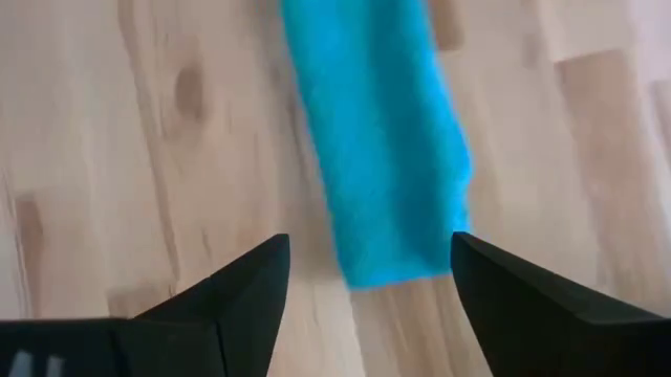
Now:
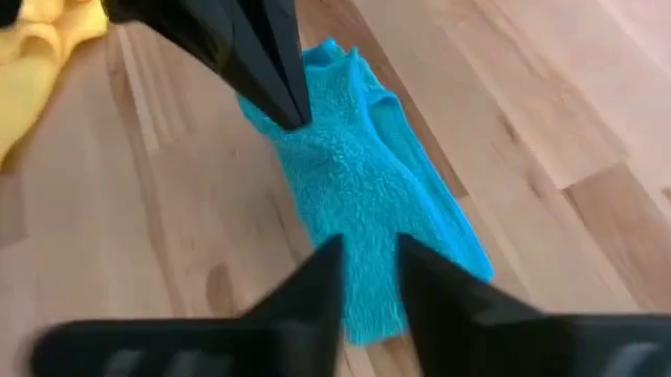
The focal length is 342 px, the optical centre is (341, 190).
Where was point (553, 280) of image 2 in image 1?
[517, 145]
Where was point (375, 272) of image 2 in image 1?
[350, 103]
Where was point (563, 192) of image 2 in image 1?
[557, 67]
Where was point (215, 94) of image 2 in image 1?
out of view
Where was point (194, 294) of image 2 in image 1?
[162, 92]
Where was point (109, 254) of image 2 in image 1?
[72, 34]
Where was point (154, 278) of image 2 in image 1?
[121, 68]
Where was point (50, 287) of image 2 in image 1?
[4, 55]
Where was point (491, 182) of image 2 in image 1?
[489, 39]
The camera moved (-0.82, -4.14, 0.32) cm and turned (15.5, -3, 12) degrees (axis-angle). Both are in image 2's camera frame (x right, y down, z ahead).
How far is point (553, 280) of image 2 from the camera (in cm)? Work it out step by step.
Same point in image 1: (517, 145)
Lens distortion: small
Corrected for the turn = (517, 145) rotated by (-15.5, 3, -12) degrees = (534, 199)
Parallax in y = 199 − 280 = -81 px
Pixels from centre = 199 − 190 = 9 px
Depth = (focal length × move down − pixels from centre × move ahead) / parallax = (342 × (-4.14) − 9 × 0.32) / (-81) = (-1415.88 − 2.88) / (-81) = -1418.76 / (-81) = 17.5 cm
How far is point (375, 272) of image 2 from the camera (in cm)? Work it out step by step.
Same point in image 1: (350, 103)
Lens distortion: small
Corrected for the turn = (350, 103) rotated by (-15.5, 3, -12) degrees = (359, 195)
Parallax in y = 195 − 272 = -77 px
Pixels from centre = 195 − 190 = 5 px
Depth = (focal length × move down − pixels from centre × move ahead) / parallax = (342 × (-4.14) − 5 × 0.32) / (-77) = (-1415.88 − 1.6) / (-77) = -1417.48 / (-77) = 18.4 cm
